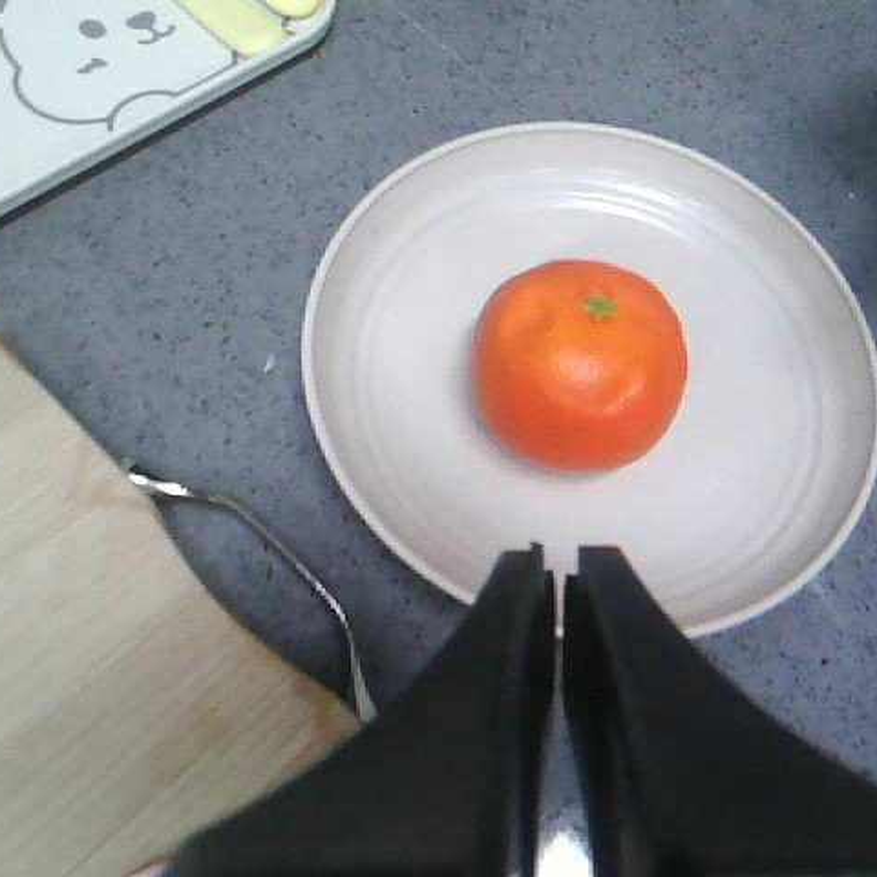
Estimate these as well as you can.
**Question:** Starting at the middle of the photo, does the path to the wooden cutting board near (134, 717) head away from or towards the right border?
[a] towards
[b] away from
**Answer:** b

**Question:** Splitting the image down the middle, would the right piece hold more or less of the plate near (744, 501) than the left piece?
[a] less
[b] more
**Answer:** b

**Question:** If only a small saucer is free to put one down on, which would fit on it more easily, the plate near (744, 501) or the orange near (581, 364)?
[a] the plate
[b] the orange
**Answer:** b

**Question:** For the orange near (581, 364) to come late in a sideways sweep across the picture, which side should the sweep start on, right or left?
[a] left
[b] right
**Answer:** a

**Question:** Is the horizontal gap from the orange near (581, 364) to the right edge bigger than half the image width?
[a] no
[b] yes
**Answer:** a

